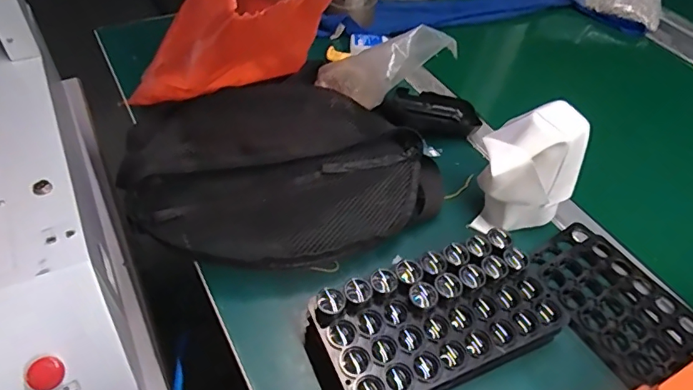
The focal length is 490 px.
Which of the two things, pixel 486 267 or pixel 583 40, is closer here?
pixel 486 267

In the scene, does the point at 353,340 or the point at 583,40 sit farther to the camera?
the point at 583,40

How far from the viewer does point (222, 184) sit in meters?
0.480

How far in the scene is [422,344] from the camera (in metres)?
0.373

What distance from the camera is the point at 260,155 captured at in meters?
0.495

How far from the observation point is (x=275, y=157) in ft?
1.637

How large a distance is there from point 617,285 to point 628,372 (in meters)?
0.081

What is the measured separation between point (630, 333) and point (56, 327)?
514 millimetres

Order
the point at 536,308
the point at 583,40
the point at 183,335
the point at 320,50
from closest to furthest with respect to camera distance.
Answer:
the point at 536,308 < the point at 183,335 < the point at 320,50 < the point at 583,40

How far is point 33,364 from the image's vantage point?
426 mm

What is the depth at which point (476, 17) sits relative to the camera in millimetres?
788

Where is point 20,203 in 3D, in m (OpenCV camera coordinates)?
(-0.336, 0.009, 0.498)

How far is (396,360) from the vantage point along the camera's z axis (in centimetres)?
36.4

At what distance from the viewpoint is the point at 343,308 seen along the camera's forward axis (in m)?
0.380

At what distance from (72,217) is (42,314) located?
0.096 meters

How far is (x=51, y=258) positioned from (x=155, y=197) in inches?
4.45

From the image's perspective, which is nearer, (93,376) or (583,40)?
(93,376)

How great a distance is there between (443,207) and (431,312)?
15.1cm

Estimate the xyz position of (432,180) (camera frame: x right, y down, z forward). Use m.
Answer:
(0.090, -0.015, 0.509)

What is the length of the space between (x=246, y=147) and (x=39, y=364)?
26.8 centimetres

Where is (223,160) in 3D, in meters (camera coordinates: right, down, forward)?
(-0.123, -0.035, 0.483)

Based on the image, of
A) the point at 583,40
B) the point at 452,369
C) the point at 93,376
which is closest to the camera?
the point at 452,369

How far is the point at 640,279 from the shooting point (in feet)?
1.529
